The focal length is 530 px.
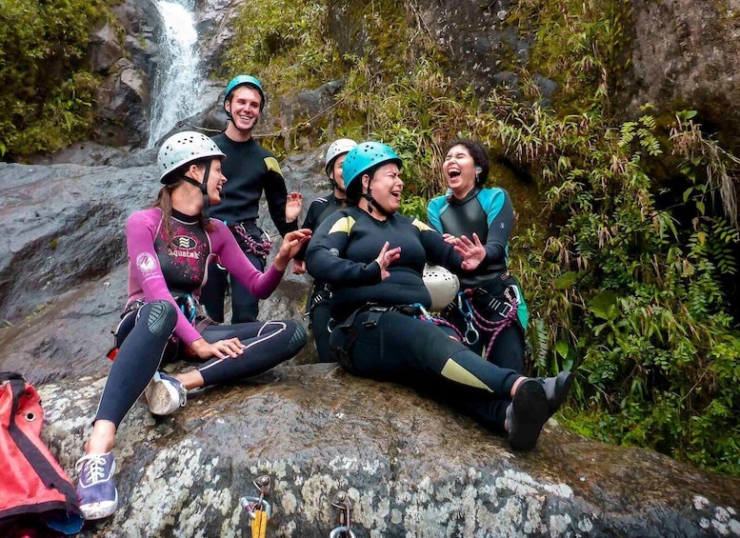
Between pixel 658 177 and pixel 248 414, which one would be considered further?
pixel 658 177

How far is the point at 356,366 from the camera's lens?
3.44m

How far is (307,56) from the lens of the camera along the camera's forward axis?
10.6m

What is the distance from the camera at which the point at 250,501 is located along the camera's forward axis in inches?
96.7

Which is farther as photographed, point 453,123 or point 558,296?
point 453,123

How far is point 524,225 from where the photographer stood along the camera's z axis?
19.8ft

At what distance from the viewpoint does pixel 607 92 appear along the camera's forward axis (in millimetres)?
5922

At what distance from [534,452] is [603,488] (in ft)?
1.22

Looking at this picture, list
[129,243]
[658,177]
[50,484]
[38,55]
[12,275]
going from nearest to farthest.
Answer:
[50,484] → [129,243] → [658,177] → [12,275] → [38,55]

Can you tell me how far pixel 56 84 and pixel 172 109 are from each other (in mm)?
2712

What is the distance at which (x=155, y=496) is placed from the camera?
2.52 meters

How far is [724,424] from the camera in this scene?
14.3ft

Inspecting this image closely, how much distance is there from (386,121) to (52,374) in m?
5.22

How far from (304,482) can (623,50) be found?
551 cm

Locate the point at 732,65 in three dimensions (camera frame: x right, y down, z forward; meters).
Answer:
(3.07, -1.73, 4.50)

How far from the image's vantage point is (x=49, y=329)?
224 inches

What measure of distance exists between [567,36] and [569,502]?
5.89m

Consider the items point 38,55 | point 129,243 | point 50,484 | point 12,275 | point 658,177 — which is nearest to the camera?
point 50,484

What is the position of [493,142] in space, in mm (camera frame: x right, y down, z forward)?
(1502, -1537, 6449)

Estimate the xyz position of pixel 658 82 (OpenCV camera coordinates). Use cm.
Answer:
(283, -183, 521)

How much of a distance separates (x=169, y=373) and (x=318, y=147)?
6.22 metres

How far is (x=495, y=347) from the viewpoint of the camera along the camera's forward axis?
4.08m

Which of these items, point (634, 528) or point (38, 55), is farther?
point (38, 55)
